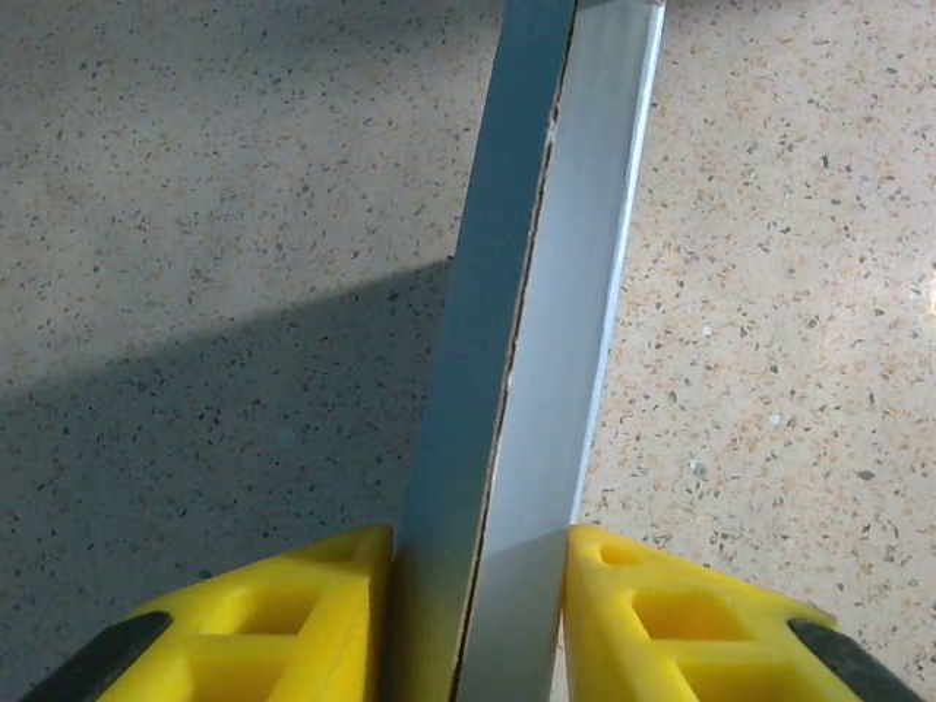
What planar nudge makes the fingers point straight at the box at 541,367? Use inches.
You'd go 0.4 inches right and 1.3 inches up.
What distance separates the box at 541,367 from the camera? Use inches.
Somewhere near 3.3 inches.
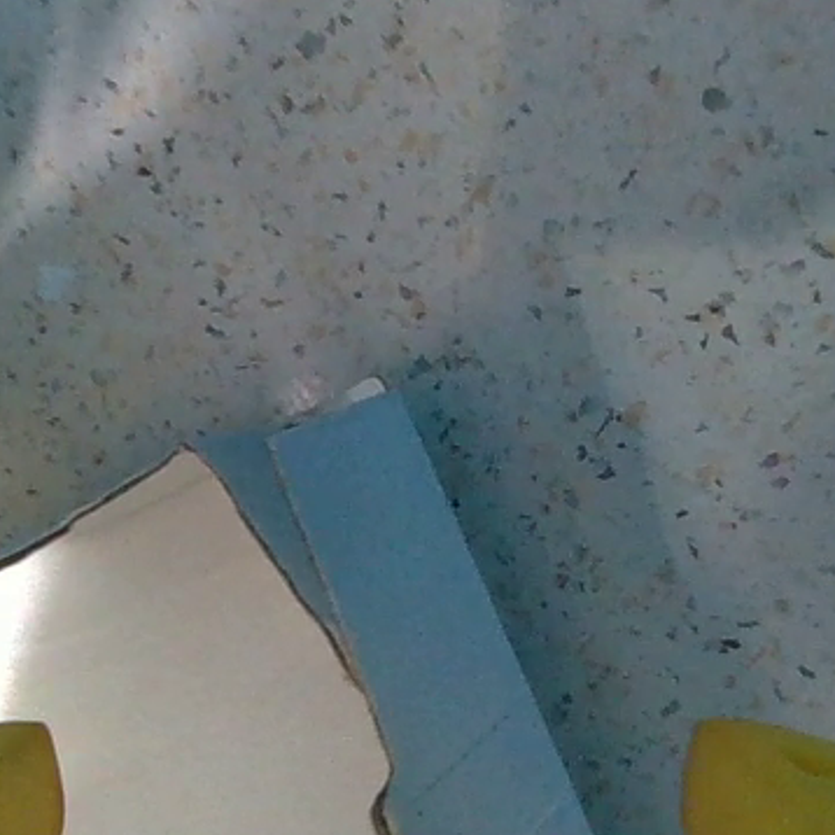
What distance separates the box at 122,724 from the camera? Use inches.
Somewhere near 7.6 inches.
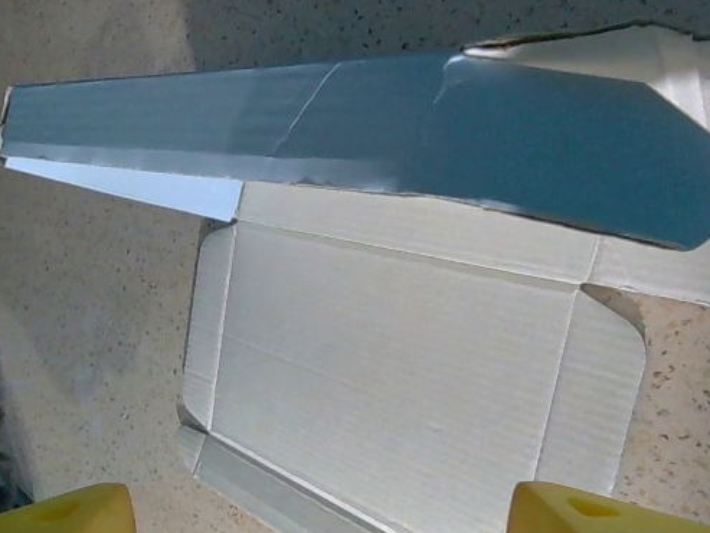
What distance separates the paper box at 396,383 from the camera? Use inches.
Somewhere near 10.3 inches.
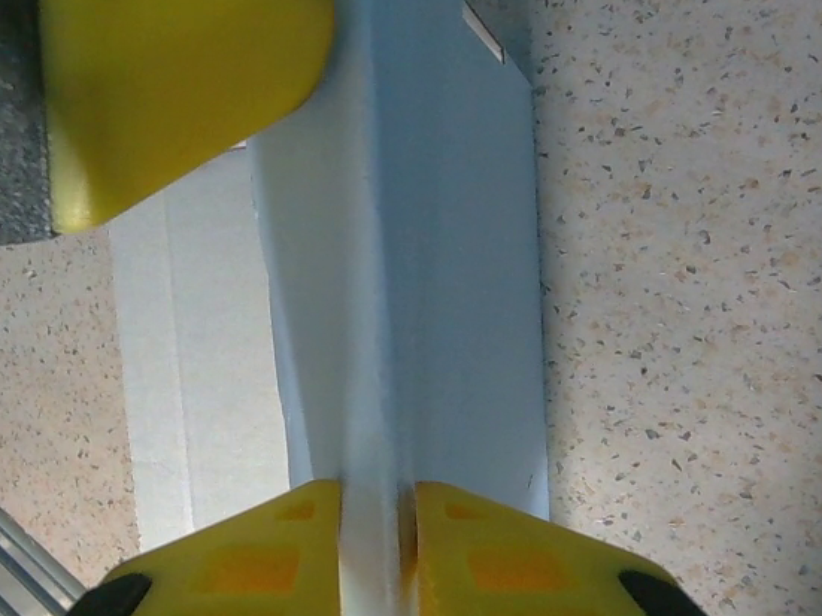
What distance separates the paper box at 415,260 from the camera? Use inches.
Somewhere near 3.7 inches.
